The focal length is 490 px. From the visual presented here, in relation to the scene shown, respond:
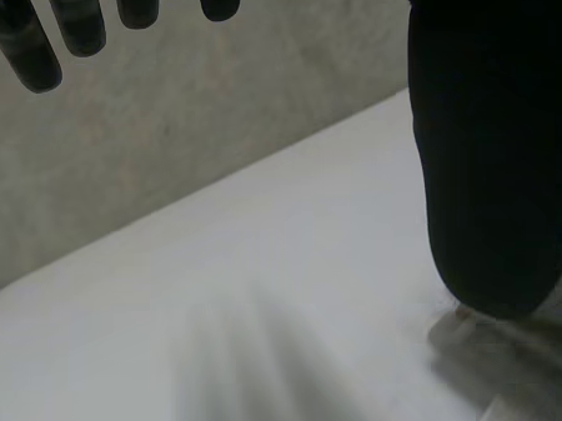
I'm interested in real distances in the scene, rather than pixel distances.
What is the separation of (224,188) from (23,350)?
32.7cm

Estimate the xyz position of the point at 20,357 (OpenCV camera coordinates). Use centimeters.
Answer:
(-26.7, 15.1, 47.9)

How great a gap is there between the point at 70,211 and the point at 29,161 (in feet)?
0.296

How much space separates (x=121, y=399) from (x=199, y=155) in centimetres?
41.9

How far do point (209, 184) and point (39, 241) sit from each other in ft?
0.868

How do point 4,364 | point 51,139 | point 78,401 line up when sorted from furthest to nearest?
1. point 51,139
2. point 4,364
3. point 78,401

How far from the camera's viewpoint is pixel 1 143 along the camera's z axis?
2.090 feet

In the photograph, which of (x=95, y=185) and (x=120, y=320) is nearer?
(x=120, y=320)

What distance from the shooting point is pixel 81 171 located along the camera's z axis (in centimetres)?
67.6

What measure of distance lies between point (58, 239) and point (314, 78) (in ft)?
1.458

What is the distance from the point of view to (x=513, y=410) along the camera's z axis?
0.234 m

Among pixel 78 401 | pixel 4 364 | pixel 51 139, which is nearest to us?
pixel 78 401

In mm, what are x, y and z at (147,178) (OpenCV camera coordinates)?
(-195, -47, 703)

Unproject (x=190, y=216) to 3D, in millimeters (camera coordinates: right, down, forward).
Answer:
(-120, 8, 642)

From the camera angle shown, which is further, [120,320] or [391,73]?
[391,73]

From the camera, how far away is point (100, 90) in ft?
2.128

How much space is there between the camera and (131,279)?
0.541 meters

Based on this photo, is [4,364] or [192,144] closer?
[4,364]

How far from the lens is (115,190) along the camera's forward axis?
69.7 centimetres

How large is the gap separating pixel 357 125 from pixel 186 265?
1.088 ft

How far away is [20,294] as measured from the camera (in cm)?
63.9

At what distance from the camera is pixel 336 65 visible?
2.368 ft

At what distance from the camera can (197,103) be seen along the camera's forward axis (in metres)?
0.687
